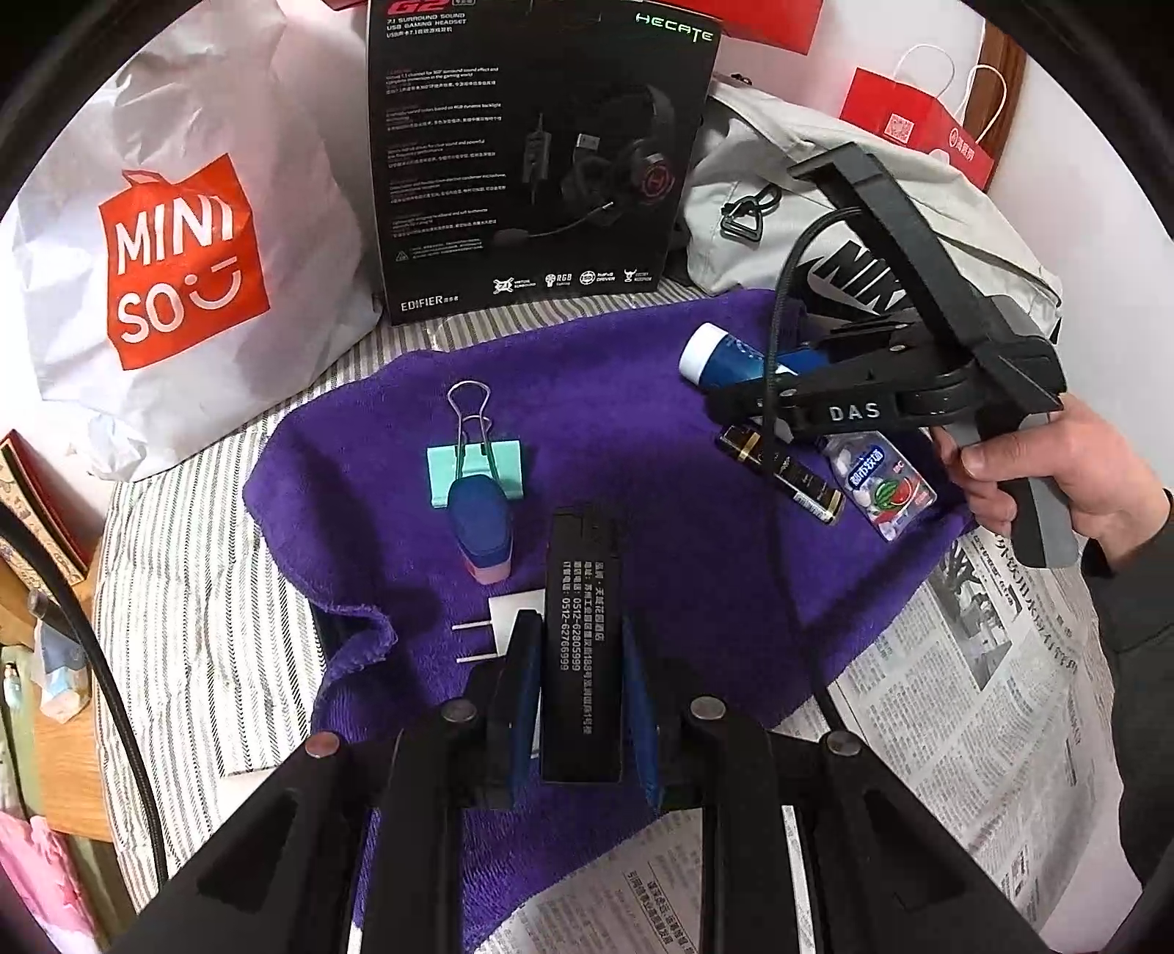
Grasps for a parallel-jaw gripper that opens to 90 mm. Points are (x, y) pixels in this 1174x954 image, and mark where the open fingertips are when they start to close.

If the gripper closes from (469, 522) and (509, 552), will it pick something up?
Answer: No

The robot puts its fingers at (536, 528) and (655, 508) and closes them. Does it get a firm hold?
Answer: No

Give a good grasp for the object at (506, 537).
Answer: [[432, 555], [537, 533]]

